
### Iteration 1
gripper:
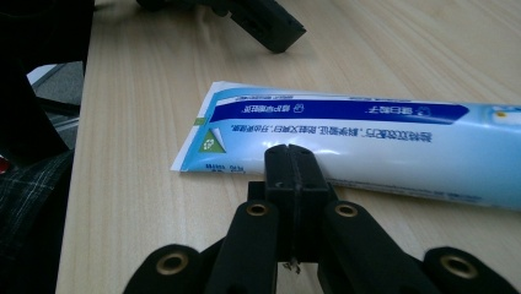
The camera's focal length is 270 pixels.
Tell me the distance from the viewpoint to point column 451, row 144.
~99mm

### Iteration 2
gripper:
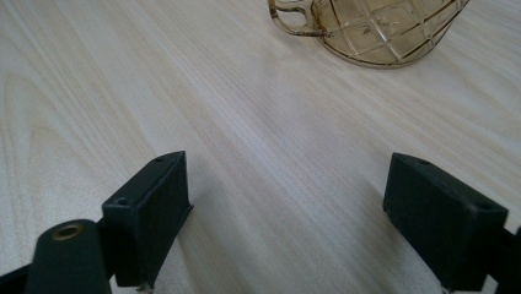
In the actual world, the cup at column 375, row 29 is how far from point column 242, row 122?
~76mm
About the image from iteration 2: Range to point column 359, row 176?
~112mm
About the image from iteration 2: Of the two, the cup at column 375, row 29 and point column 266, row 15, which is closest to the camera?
The cup at column 375, row 29
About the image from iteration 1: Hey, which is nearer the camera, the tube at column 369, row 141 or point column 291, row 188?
Point column 291, row 188
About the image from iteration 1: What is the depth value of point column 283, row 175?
~80mm
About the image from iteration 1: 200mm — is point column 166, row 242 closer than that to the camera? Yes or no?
Yes
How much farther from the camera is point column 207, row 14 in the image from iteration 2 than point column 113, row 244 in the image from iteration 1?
41mm
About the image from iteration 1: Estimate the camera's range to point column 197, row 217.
~124mm
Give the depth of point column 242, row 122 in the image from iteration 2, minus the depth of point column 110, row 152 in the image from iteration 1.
-28mm
